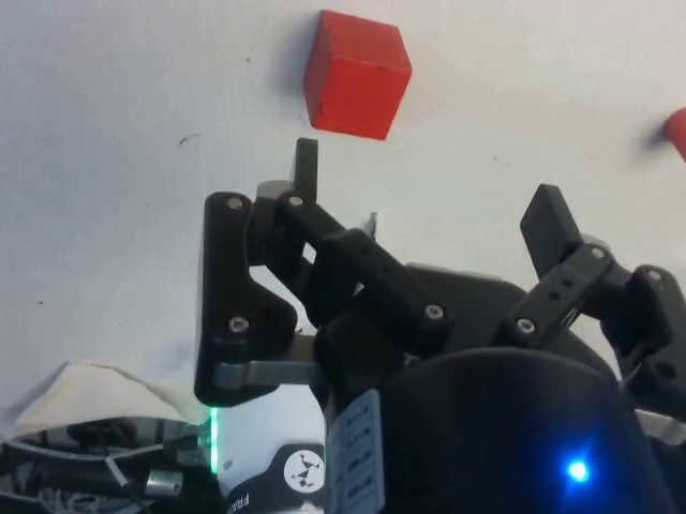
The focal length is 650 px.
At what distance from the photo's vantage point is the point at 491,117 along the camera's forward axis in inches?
18.25

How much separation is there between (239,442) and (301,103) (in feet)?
0.988

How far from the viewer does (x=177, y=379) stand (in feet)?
2.164

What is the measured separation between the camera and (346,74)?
14.40 inches

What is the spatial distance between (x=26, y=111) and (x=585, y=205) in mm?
424

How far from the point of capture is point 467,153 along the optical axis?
48.5cm

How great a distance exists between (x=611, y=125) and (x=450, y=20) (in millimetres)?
161

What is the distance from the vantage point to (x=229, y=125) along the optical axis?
441 millimetres

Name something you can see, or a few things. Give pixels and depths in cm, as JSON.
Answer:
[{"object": "red cube", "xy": [356, 76], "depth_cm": 36.8}]

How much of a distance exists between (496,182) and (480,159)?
3.0cm

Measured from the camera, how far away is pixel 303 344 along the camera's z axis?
0.153 metres

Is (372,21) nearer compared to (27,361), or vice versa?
(372,21)

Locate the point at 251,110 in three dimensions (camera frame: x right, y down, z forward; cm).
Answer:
(-6.2, -10.5, 43.4)

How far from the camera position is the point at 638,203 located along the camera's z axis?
0.553m

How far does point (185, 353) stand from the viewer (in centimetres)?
62.9

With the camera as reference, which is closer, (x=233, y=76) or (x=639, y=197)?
(x=233, y=76)

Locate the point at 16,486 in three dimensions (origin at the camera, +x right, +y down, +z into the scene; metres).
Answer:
(-0.364, 0.242, 0.729)

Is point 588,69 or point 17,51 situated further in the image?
point 588,69
